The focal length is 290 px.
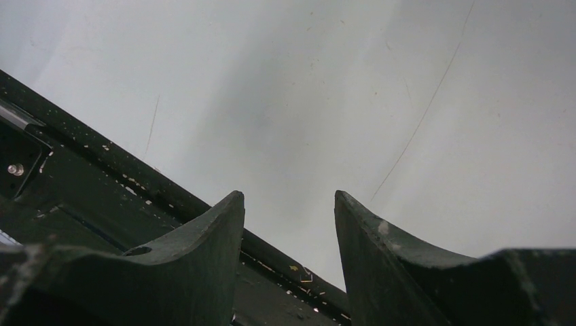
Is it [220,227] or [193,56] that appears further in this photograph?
[193,56]

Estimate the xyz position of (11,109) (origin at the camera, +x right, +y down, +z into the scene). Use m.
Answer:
(-0.333, -0.066, 0.345)

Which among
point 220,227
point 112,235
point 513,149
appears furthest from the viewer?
point 112,235

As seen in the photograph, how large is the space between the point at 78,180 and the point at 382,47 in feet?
1.196

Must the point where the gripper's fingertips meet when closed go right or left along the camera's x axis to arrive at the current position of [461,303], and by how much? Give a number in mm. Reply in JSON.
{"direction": "right", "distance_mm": 27}

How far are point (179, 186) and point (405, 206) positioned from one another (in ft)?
0.787

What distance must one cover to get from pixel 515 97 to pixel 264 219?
11.20 inches

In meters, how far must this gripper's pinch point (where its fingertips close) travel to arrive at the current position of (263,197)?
0.163

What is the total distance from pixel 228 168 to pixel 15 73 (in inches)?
11.28

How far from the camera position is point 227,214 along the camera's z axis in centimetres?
10.8

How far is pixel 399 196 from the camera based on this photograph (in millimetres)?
297

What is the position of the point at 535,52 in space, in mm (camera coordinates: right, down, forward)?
(249, -113, 293)

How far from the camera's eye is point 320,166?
0.306 meters

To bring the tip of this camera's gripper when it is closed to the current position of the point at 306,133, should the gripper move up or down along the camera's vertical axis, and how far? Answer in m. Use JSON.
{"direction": "up", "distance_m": 0.050}

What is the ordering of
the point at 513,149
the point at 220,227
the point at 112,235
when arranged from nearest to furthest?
the point at 220,227, the point at 513,149, the point at 112,235

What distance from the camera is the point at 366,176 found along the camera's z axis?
30.1 cm

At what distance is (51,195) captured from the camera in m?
0.325

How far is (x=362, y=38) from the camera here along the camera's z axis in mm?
310

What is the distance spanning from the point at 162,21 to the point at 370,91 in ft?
0.810

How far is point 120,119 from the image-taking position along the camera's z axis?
0.329 metres

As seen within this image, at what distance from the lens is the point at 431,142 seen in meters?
0.297

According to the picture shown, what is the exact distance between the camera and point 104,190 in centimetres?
32.3

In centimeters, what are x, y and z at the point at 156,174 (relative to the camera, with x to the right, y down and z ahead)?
(-14.9, 1.1, 32.3)

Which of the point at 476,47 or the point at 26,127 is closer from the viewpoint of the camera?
the point at 476,47

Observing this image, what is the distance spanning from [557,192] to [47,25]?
0.586m

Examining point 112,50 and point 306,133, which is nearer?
point 306,133

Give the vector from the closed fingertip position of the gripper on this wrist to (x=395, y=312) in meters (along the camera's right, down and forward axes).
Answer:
(0.025, 0.017, -0.083)
